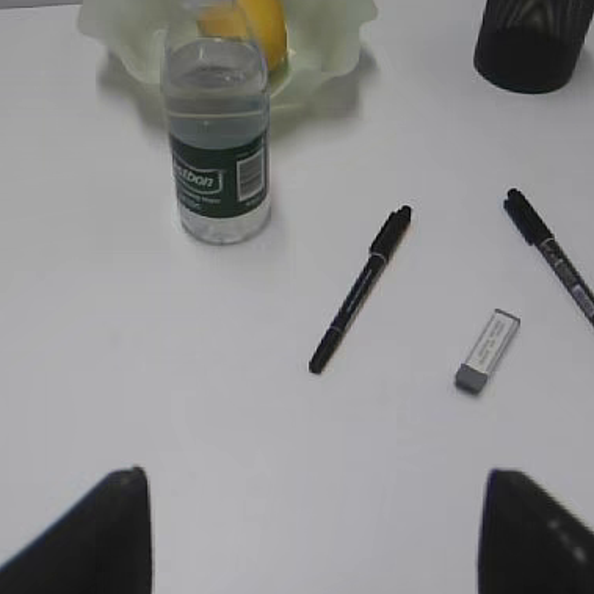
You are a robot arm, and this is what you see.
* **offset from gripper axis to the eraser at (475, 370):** right: 9.3 centimetres, down: 10.4 centimetres
